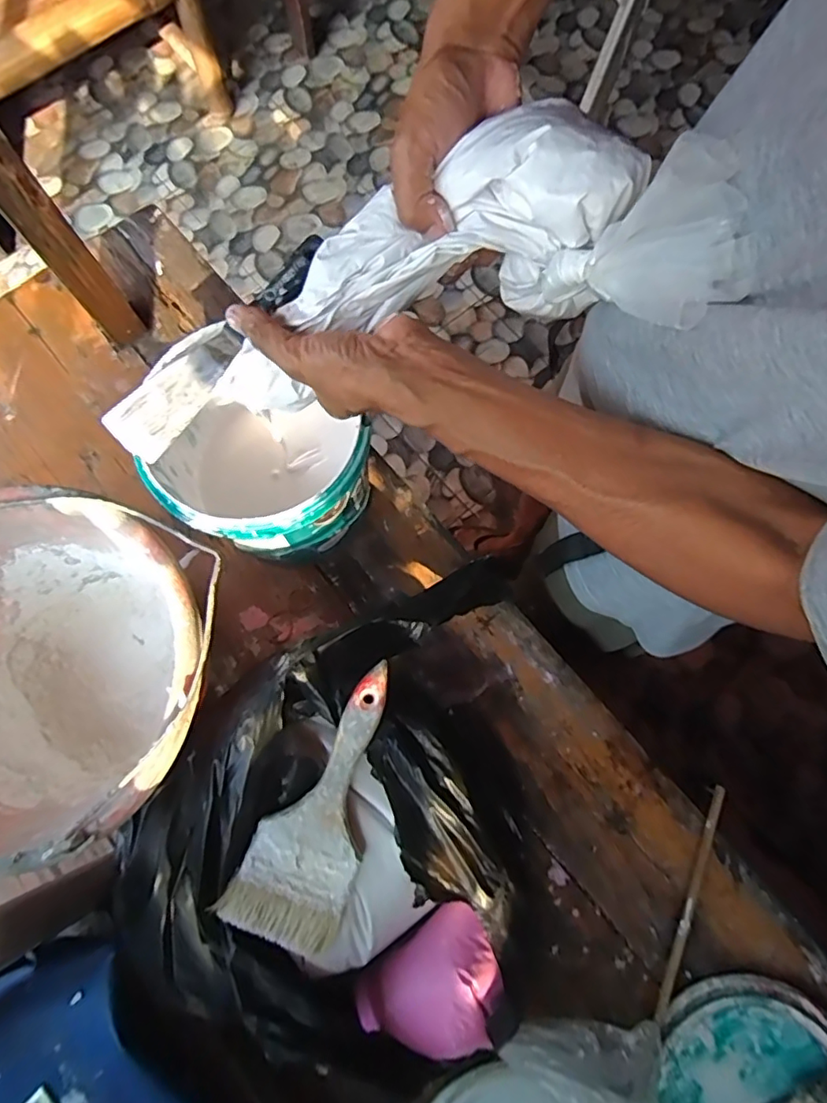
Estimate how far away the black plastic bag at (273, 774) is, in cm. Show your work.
Opposite edges: (408, 595), (408, 1095)
True size across the view ~ 36.4 cm
Size in the image = 1095 - 595 = 500 px
Focal length ~ 570 px
Depth = focal length * true size / size in the image = 570 * 36.4 / 500 = 41.5 cm
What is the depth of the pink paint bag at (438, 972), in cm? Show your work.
Opposite edges: (449, 902), (449, 1061)
True size across the view ~ 11.2 cm
Size in the image = 1061 - 902 = 159 px
Depth = focal length * true size / size in the image = 570 * 11.2 / 159 = 40.2 cm
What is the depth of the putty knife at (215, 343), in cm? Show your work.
Opposite edges: (322, 240), (122, 446)
True size across the view ~ 20.5 cm
Size in the image = sqrt((322 - 122)**2 + (446 - 240)**2) = 287 px
Depth = focal length * true size / size in the image = 570 * 20.5 / 287 = 40.7 cm
